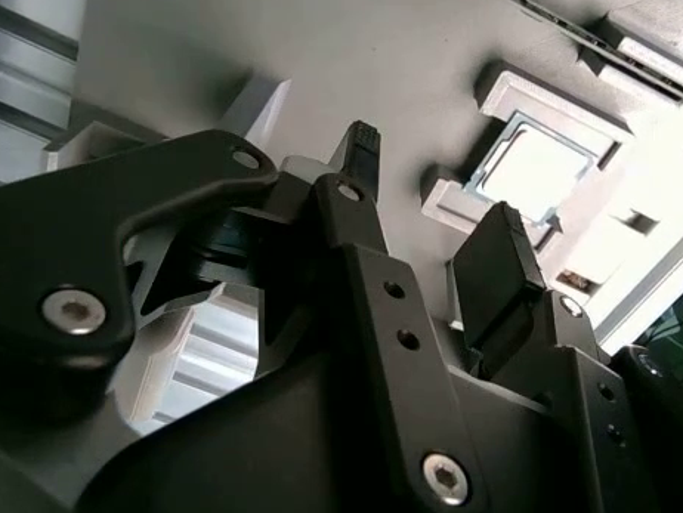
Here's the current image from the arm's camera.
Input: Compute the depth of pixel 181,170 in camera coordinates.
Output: approx. 10.2 cm
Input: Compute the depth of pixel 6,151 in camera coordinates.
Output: approx. 26.5 cm
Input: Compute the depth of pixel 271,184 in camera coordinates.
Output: approx. 11.5 cm
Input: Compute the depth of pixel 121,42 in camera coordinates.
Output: approx. 22.5 cm
